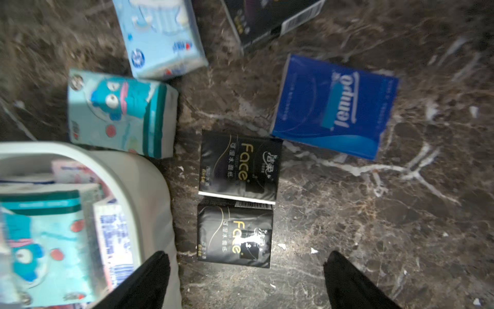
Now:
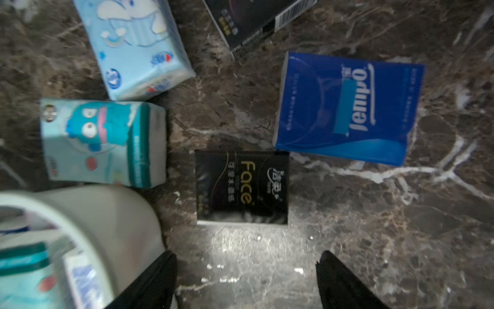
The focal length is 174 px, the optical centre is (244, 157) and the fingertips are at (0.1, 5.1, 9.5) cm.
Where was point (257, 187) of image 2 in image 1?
[253, 166]
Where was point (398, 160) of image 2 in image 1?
[371, 155]
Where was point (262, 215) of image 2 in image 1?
[255, 192]
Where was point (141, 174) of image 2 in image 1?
[154, 146]
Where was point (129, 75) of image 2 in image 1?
[151, 57]
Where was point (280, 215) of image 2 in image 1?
[270, 192]
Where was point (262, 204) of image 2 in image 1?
[256, 182]
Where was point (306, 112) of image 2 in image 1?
[300, 106]
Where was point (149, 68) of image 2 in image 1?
[170, 53]
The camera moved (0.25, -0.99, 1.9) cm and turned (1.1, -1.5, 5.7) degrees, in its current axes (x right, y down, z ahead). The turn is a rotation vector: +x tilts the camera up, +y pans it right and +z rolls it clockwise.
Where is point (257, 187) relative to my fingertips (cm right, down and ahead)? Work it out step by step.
Match in image 1: (253, 166)
Lens distortion: small, but non-square pixels can throw off triangulation
Depth ≈ 11.4 cm
Right of the camera ≈ 0.9 cm
Down from the camera ≈ 1.8 cm
Offset = (right, down, depth) - fingertips = (0.9, 1.8, 11.4) - (0.1, 5.1, 9.5) = (0.8, -3.3, 1.9) cm
Between the fingers? no
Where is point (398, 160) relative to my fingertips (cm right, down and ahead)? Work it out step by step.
Match in image 1: (371, 155)
Lens distortion: small
Corrected for the turn = (371, 155) rotated by (-1.1, 1.5, -5.7) degrees = (377, 145)
Disparity in x = 377 - 398 = -21 px
Pixels from centre = 377 - 244 = 133 px
Depth = (focal length * move right - pixels from centre * move ahead) / disparity = (174 * 0.25 - 133 * 1.9) / (-21) = (43.5 - 252.7) / (-21) = -209.2 / (-21) = 10.0 cm
Right of the camera = (x - centre x) * depth / focal length = (398 - 244) * 10.0 / 174 = 8.9 cm
Down from the camera = (y - centre y) * depth / focal length = (160 - 157) * 10.0 / 174 = 0.2 cm
Offset = (right, down, depth) - fingertips = (8.9, 0.2, 10.0) - (0.1, 5.1, 9.5) = (8.8, -4.9, 0.5) cm
Between the fingers? no
